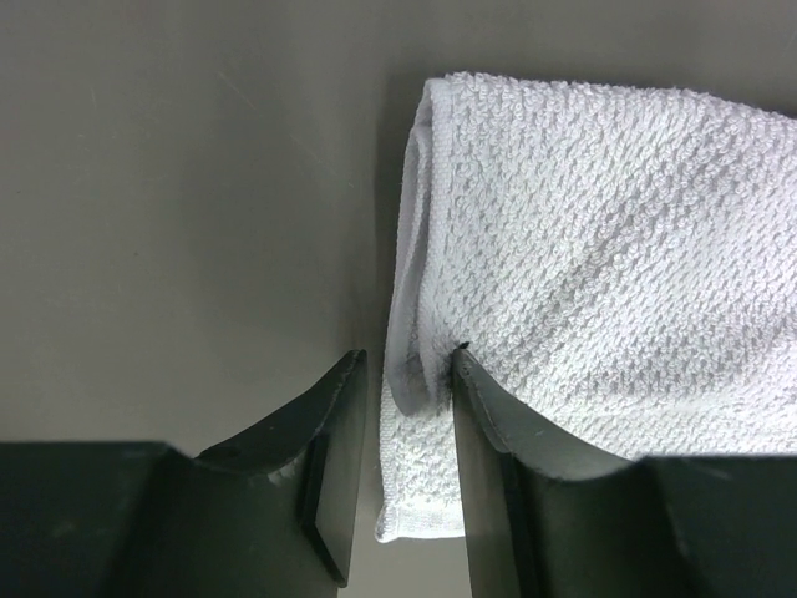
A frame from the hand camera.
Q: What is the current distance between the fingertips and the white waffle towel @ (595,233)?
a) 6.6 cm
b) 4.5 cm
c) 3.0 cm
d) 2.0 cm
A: a
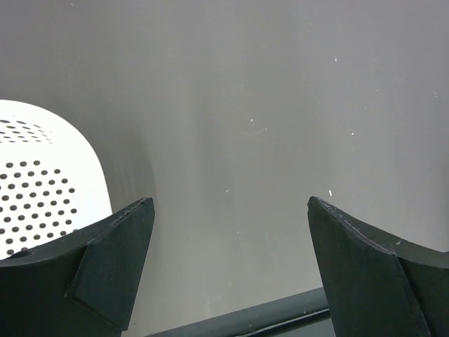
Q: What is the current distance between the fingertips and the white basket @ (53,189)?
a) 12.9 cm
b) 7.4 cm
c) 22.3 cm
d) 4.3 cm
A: c
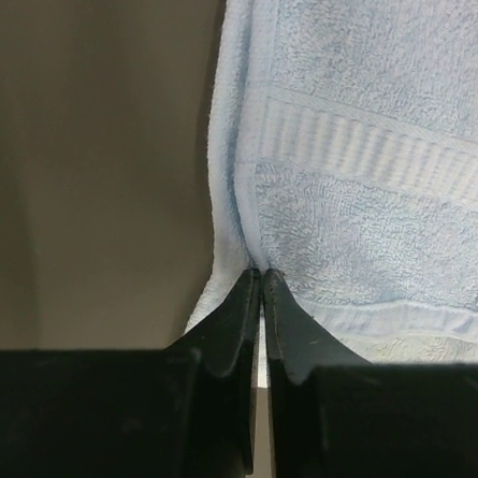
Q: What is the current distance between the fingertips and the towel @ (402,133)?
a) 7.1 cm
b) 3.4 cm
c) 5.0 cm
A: a
